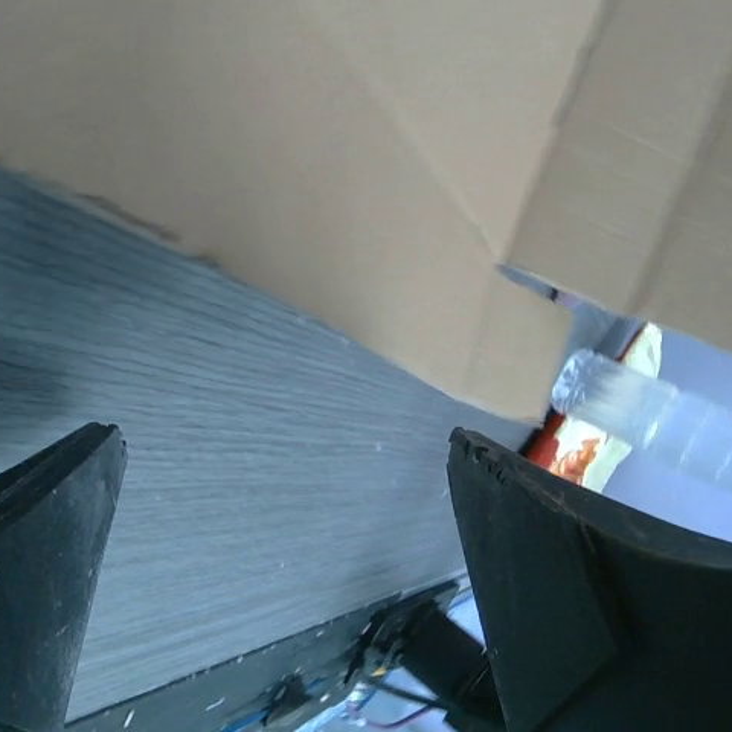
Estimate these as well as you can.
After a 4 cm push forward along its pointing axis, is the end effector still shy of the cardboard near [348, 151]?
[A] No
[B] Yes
B
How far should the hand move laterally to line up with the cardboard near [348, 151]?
Right by 19 mm
